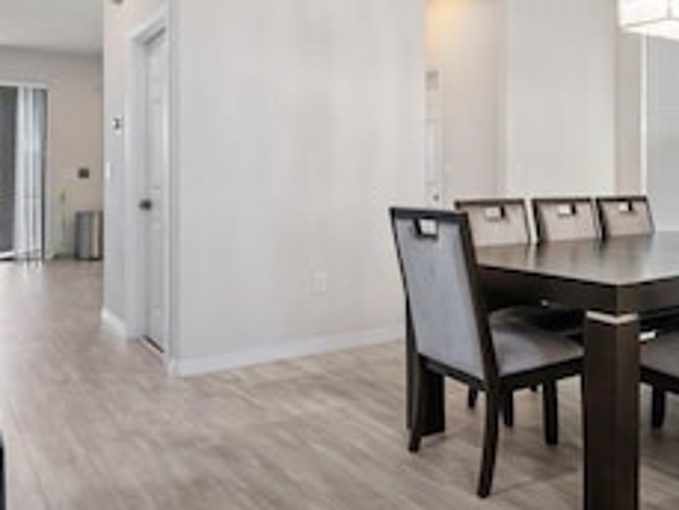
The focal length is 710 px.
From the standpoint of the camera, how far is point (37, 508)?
95.8 inches

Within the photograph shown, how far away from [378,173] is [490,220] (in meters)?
1.31

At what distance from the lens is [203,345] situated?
3.93 meters

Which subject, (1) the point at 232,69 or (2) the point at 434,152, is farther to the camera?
(2) the point at 434,152

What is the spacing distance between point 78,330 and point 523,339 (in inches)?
137

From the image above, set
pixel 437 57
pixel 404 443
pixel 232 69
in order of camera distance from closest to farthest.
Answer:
pixel 404 443 → pixel 232 69 → pixel 437 57

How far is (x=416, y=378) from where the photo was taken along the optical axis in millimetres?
2819

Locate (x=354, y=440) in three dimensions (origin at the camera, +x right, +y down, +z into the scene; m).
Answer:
(0.07, 0.72, 2.93)

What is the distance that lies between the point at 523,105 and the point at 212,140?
249 centimetres

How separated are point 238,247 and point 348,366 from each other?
0.90 metres

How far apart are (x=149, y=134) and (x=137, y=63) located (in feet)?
1.59

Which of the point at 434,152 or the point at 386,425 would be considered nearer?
the point at 386,425

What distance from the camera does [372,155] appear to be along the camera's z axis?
4.46 metres

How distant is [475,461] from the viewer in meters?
2.72

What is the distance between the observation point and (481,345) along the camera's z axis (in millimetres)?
2358

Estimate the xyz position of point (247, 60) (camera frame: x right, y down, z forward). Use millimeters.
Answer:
(-507, -1121, 3941)

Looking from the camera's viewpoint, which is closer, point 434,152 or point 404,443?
point 404,443

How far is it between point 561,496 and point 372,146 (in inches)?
102

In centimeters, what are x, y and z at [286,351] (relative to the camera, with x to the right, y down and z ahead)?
(-29, 53, 422)

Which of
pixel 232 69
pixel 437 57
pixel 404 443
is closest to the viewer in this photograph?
pixel 404 443

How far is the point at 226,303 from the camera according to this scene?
13.1ft

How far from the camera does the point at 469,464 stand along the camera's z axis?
8.82 feet

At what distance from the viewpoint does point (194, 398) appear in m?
3.48
